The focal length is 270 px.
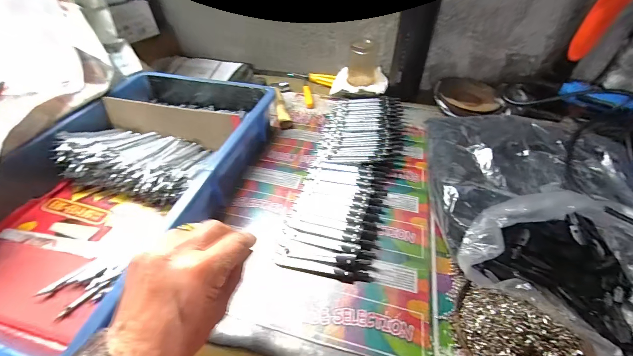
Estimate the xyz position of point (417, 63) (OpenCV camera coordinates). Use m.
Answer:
(0.194, -0.220, 0.517)

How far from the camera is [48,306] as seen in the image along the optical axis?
291 millimetres

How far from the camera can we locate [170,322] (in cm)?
16.5

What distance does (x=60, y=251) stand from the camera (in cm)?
33.6

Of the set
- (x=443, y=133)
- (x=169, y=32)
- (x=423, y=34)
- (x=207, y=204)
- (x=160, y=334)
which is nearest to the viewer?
(x=160, y=334)

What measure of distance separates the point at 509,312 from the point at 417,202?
16.2 cm

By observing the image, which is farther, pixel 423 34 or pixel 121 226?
pixel 423 34

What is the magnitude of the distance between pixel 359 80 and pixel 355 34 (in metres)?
0.10

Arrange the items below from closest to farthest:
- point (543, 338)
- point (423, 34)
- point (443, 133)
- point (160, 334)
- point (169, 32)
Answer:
point (160, 334) → point (543, 338) → point (443, 133) → point (423, 34) → point (169, 32)

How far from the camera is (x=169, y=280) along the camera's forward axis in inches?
6.54

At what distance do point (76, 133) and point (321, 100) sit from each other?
1.405 feet

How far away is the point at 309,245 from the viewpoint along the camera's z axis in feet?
1.09

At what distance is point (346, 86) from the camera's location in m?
0.57

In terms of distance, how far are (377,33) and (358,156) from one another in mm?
298

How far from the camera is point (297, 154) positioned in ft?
1.52

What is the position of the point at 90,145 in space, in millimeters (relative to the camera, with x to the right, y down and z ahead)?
(-327, -47, 389)

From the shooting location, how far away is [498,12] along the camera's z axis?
48.3cm

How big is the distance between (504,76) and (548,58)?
70mm

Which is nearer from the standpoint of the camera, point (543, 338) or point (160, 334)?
point (160, 334)

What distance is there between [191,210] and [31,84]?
0.39 m

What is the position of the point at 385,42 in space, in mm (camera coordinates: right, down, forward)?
(144, -283, 561)

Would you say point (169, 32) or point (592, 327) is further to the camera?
point (169, 32)

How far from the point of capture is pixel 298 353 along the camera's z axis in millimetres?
262
